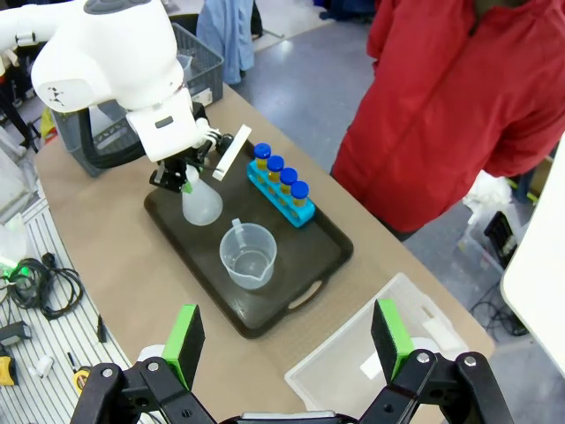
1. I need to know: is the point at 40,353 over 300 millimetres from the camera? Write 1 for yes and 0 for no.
1
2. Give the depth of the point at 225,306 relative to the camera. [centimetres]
Approximately 58.8 centimetres.
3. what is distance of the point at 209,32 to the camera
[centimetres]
Approximately 163.4 centimetres.
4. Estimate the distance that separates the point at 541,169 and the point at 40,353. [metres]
Approximately 2.648 metres.
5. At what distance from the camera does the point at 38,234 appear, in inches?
Approximately 30.7 inches.
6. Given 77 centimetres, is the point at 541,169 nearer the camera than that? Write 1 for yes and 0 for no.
0
